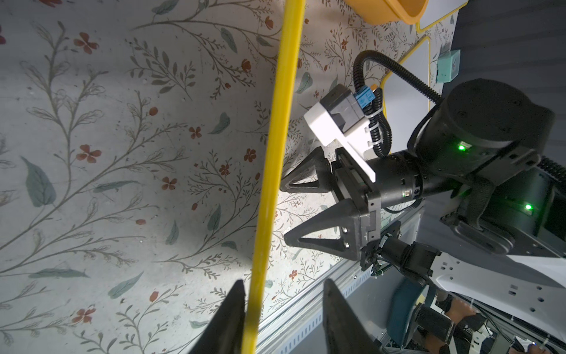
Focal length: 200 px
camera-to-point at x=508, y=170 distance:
6 inches
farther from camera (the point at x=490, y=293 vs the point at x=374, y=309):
the point at x=374, y=309
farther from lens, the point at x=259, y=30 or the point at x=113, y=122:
the point at x=259, y=30
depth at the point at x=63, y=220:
6 inches
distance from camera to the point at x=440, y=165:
7 inches
